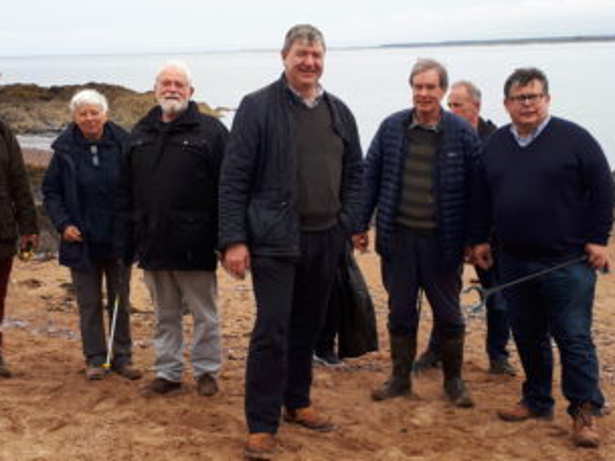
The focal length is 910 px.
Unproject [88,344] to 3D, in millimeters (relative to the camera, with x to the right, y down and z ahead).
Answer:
(-1368, 709, 5724)

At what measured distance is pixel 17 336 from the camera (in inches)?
273

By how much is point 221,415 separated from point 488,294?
1.69m

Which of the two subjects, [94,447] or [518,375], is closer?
[94,447]

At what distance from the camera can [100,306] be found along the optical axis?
5745mm

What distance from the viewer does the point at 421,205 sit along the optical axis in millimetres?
5088

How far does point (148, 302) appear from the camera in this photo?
858 centimetres

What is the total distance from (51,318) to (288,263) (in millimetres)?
3991

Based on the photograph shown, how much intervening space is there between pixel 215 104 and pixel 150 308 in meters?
69.6

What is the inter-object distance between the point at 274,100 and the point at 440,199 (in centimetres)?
124

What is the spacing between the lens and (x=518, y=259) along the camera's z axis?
490 centimetres

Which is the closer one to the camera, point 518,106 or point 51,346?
point 518,106

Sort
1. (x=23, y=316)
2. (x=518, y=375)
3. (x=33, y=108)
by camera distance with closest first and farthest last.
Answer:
(x=518, y=375), (x=23, y=316), (x=33, y=108)

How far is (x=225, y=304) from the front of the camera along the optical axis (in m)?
8.62

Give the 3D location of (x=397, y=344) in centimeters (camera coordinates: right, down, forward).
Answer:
(55, 69, 556)

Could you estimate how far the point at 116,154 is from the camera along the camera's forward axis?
18.2 ft

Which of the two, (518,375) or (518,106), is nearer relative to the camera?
(518,106)

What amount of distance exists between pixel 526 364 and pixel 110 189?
2.67 metres

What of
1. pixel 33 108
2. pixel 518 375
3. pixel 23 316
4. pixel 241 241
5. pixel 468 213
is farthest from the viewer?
pixel 33 108

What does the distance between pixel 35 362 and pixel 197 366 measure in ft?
4.47

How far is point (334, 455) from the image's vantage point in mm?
4587

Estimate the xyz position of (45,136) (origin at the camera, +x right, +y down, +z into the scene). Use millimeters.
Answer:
(-11913, -4292, 41273)

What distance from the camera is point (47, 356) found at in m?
6.33
